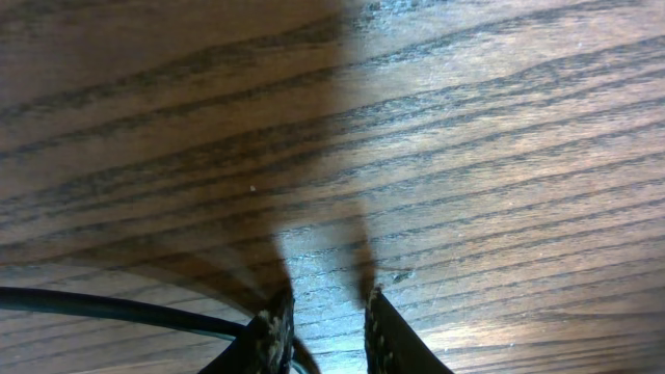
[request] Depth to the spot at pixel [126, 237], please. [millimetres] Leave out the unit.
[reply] 80
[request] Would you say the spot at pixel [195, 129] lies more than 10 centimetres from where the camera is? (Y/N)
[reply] N
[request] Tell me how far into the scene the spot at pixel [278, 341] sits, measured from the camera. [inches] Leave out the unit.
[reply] 2.9
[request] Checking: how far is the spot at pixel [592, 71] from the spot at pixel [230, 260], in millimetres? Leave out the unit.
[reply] 97
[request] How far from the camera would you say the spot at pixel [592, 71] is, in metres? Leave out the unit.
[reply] 0.076
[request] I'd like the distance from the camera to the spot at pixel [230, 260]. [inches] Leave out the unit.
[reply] 3.4
